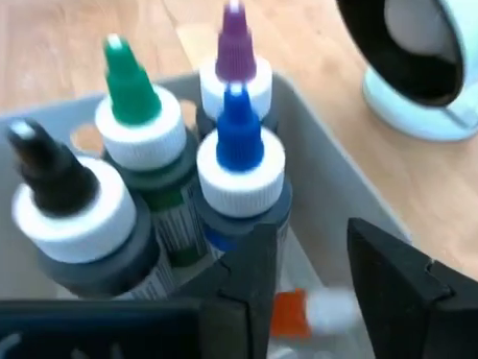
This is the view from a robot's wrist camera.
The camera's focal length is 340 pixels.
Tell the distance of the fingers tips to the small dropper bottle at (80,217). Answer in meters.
0.067 m
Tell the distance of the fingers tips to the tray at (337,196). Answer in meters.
0.038 m
